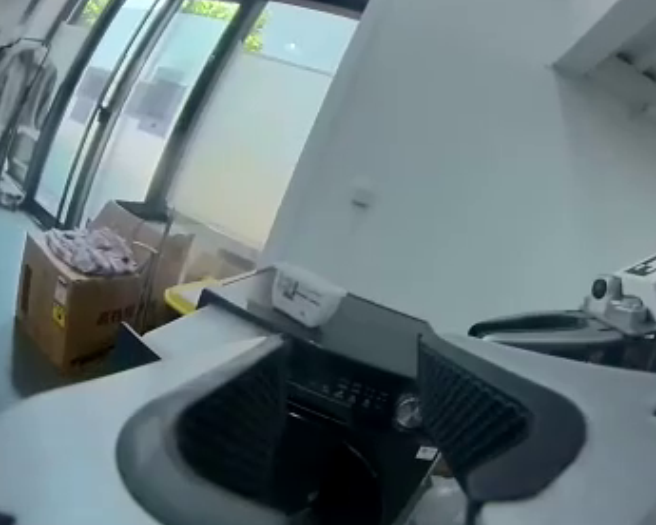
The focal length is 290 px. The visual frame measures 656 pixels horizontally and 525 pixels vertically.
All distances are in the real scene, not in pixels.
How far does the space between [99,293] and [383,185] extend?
137.2 cm

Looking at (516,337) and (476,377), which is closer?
(476,377)

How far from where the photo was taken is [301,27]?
1.617m

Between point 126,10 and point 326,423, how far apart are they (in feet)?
11.419

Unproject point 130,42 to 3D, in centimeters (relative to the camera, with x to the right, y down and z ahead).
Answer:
(-176.2, -176.8, 174.5)

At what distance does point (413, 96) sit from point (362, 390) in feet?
4.473

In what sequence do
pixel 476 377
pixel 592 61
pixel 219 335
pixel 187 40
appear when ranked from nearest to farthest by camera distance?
pixel 476 377 < pixel 219 335 < pixel 592 61 < pixel 187 40

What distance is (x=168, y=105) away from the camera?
1.774 metres

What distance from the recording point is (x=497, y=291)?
1.320 m

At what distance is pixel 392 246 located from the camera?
1.360 meters

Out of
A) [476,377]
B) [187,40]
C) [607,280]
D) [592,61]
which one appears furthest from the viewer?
[187,40]

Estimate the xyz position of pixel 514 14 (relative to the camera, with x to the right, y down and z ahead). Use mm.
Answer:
(1133, -1452, 1109)

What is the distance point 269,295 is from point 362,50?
137.2 centimetres

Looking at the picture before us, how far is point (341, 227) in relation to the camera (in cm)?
138.0

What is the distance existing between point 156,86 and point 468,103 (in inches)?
87.33

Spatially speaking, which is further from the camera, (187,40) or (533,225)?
(187,40)

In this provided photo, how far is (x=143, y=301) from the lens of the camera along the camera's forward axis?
113.6cm

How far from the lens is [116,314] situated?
1.231 meters

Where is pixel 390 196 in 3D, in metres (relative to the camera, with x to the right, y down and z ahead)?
(0.304, -0.312, 1.337)

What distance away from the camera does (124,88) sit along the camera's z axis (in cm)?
179.4

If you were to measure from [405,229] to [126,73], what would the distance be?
8.218 ft

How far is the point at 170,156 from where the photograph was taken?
178.4 centimetres

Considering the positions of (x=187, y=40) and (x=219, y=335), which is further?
(x=187, y=40)
